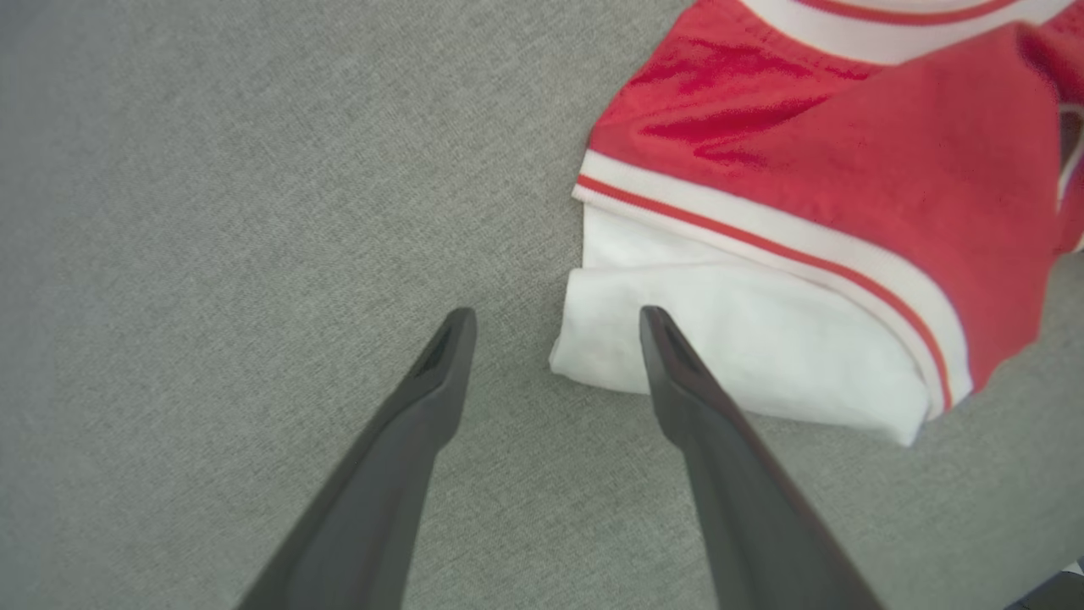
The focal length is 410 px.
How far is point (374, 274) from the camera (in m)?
0.15
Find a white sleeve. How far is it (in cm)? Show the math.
Location: (761, 373)
Endpoints: (566, 289), (917, 370)
Apparent size = sqrt((917 - 566)**2 + (370 - 289)**2) = 360 px
True size ~ 10.4 cm
Distance = focal length * true size / apparent size = 410 * 10.4 / 360 = 11.8 cm
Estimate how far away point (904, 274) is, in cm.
11.6
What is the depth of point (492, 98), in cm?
14.4
